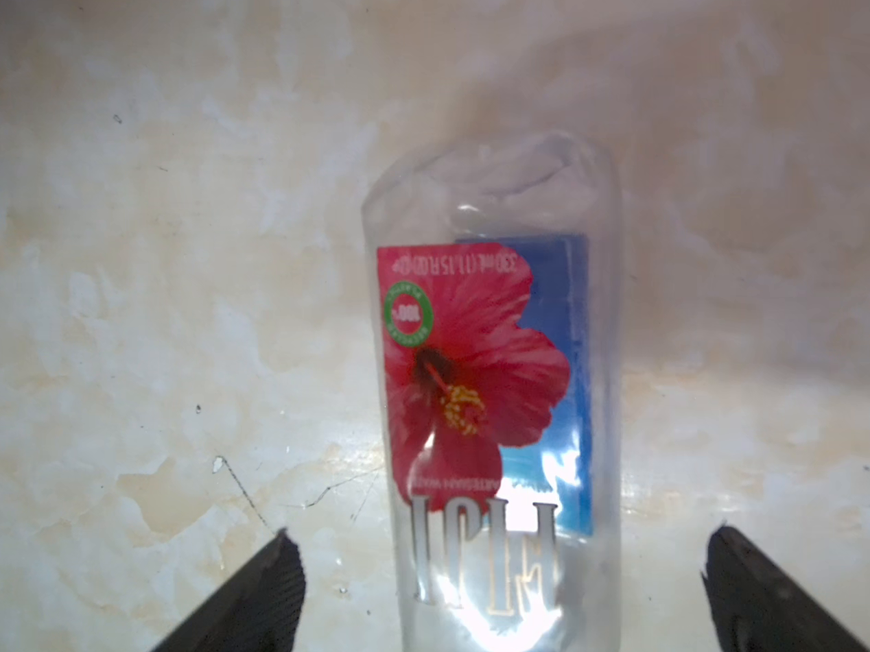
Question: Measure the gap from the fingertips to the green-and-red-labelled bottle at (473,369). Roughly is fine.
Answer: about 4 cm

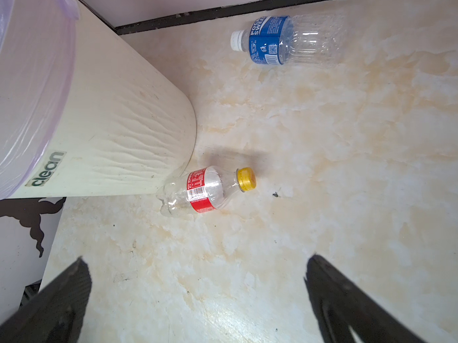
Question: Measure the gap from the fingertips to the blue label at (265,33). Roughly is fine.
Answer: about 31 cm

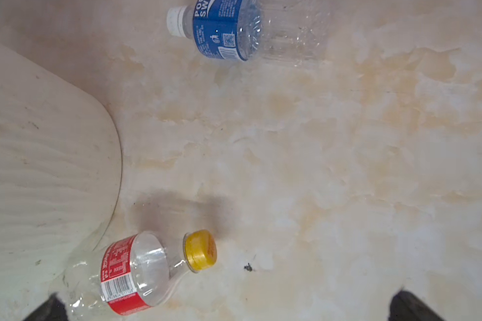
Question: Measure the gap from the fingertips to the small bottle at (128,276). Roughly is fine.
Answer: about 21 cm

